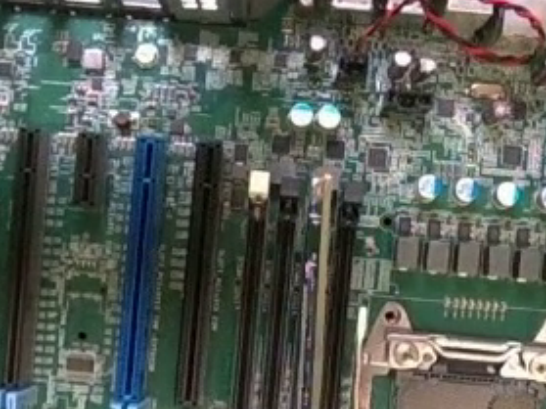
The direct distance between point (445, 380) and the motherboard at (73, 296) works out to 13cm.
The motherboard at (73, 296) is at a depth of 27cm.
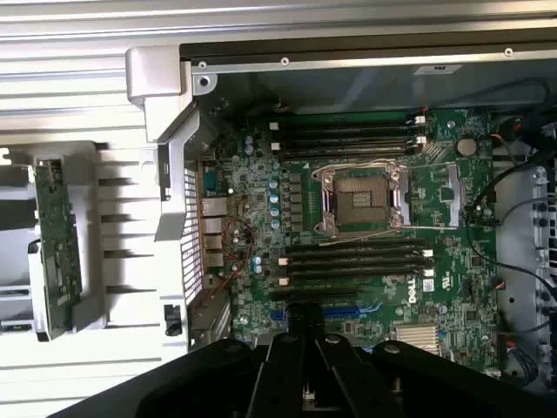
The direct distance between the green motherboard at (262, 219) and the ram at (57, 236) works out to 20cm.
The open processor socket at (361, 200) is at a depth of 36cm.
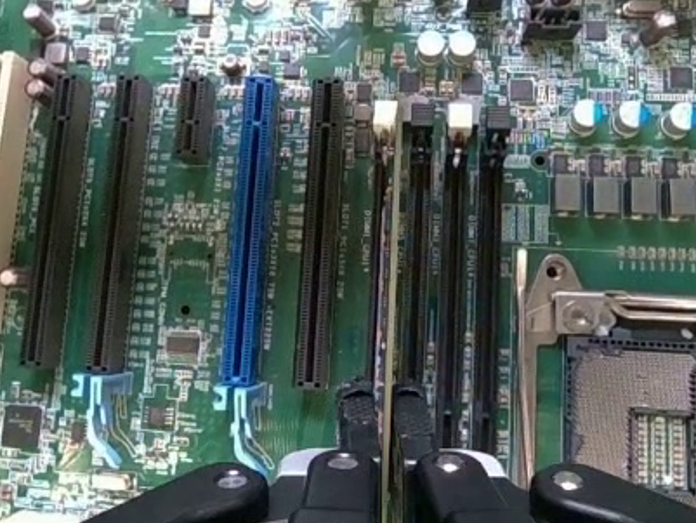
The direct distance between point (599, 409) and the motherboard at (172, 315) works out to 12cm.
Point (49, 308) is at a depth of 20cm.
